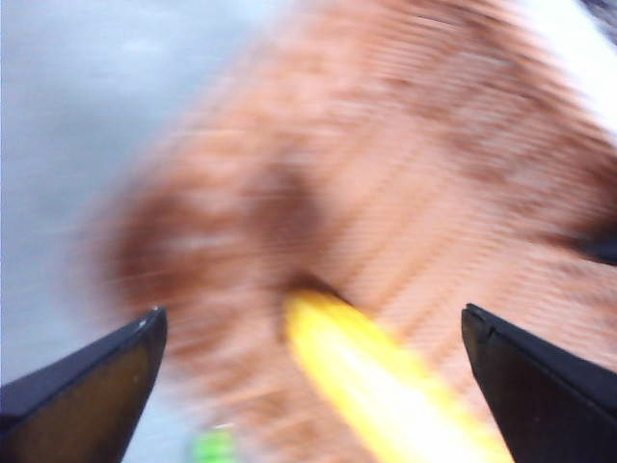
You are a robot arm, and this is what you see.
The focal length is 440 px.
sensor-to-point (117, 333) distance (cm): 11
point (377, 412) distance to camera (cm): 23
range point (492, 435) to point (489, 398) (cm): 17
direct distance point (377, 412)–point (124, 431) (cm): 16
